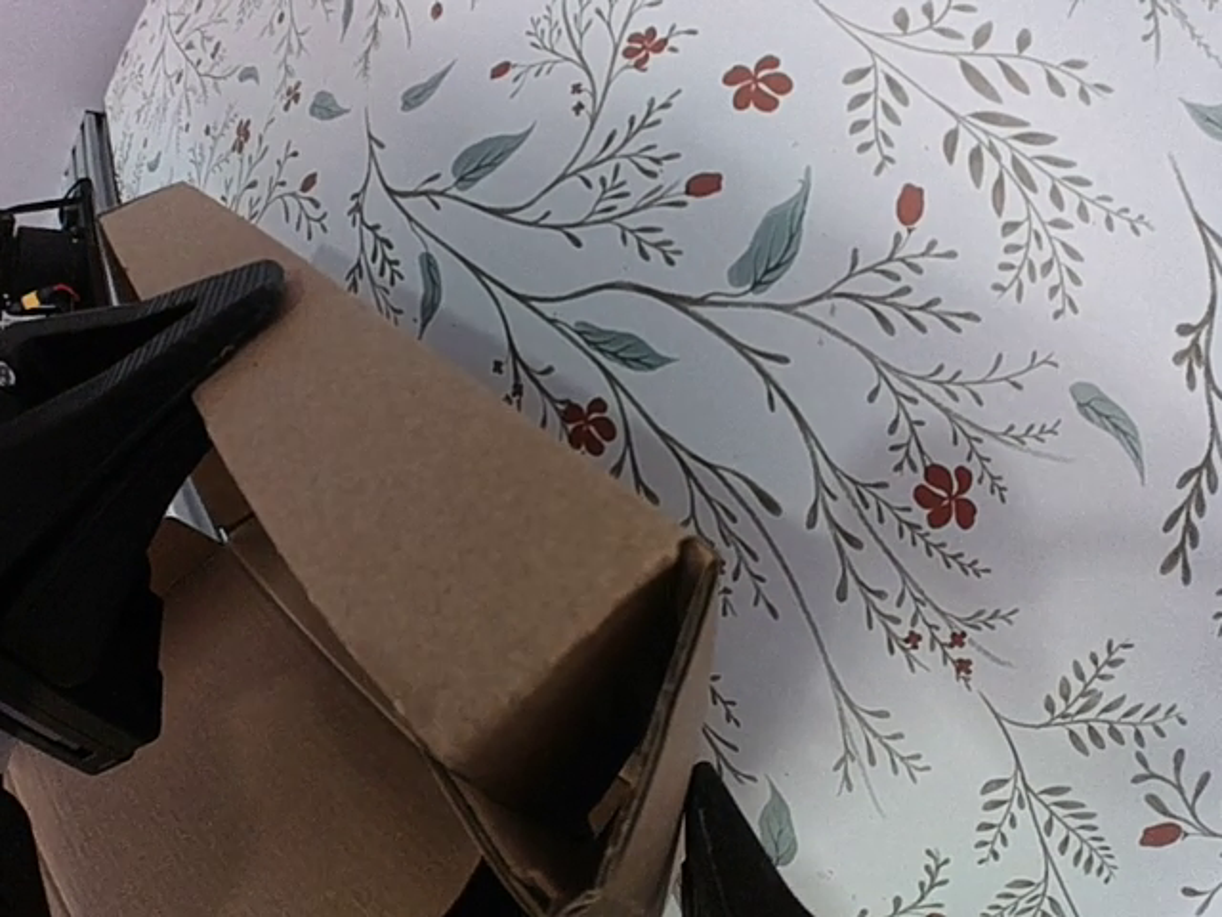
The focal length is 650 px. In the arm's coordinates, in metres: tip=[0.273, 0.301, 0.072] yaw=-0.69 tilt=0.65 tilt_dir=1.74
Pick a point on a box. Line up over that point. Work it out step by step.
Box: pixel (440, 650)
Spot straight below the gripper: (749, 667)
Gap right in the picture: about 0.001 m
Gap up in the picture: about 0.035 m
Picture right, in the arm's axes = (cos(yaw), sin(yaw)) = (cos(-0.69), sin(-0.69)) = (0.771, -0.637)
Picture up, in the arm's axes = (-sin(yaw), cos(yaw)) = (0.637, 0.771)
Move = gap right * picture right + gap up * picture up = 0.001 * (0.771, -0.637) + 0.035 * (0.637, 0.771) = (0.023, 0.026) m
Goal = tip + move = (0.273, 0.301) + (0.023, 0.026) = (0.296, 0.327) m
Distance to move = sqrt(0.023^2 + 0.026^2) = 0.035 m
Lined up to begin with (within 0.02 m)? 0.035 >= 0.02, so no
